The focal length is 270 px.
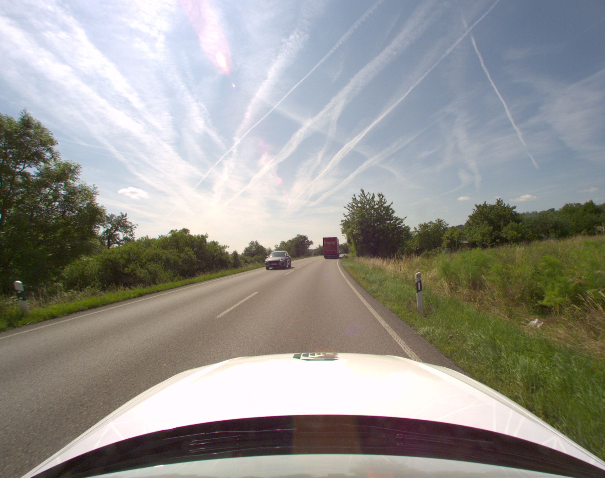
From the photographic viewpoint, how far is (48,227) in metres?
15.4

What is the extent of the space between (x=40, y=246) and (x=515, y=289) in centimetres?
2409

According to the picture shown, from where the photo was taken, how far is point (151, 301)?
901 centimetres

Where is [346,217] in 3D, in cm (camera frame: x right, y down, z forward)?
(626, -294, 3831)

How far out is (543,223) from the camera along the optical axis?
48590mm

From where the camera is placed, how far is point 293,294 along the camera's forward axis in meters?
9.37

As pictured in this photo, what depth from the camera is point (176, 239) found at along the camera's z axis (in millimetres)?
26199

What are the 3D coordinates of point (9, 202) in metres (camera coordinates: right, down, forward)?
(-15.16, -1.85, 14.82)

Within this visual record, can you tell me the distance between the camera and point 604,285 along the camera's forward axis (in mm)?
5358

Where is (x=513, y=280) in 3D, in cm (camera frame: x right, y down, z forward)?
(563, 109, 703)

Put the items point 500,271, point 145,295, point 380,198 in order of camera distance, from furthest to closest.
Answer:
point 380,198 > point 145,295 > point 500,271

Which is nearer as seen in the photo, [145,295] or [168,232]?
[145,295]

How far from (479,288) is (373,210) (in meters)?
27.6

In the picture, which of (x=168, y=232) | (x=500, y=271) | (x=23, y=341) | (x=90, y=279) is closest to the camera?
(x=23, y=341)

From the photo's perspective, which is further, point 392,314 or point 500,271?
point 500,271

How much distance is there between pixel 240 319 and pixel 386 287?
18.0ft

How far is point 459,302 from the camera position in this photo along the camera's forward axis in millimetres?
6598

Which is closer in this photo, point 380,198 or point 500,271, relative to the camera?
point 500,271

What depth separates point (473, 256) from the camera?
36.2 feet

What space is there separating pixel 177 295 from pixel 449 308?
906 centimetres

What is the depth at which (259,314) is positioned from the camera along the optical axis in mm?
6533

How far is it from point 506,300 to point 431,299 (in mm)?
1961

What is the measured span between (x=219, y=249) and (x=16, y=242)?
17.0 meters
